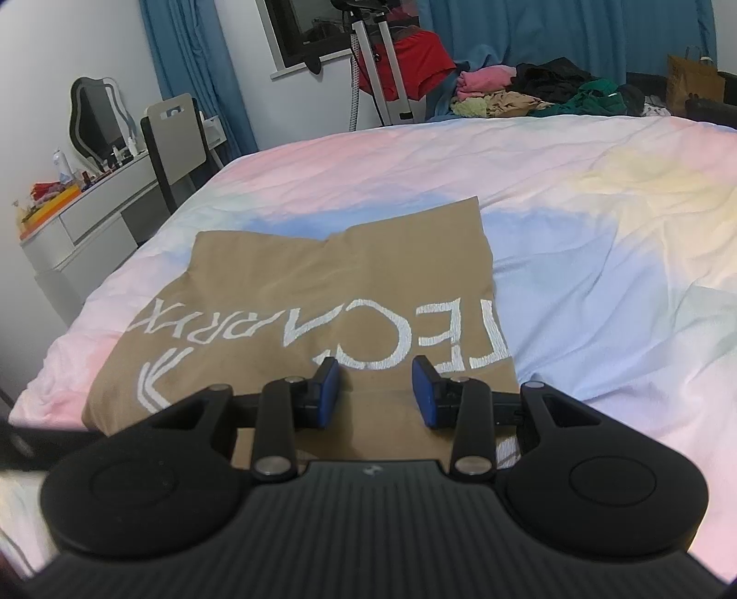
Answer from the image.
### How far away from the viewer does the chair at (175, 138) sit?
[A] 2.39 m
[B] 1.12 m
B

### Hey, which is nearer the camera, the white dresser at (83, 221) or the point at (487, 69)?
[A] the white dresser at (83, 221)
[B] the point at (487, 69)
A

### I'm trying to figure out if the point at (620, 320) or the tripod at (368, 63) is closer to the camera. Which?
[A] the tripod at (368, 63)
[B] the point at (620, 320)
B

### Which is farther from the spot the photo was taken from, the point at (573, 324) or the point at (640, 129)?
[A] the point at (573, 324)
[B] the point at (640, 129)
B

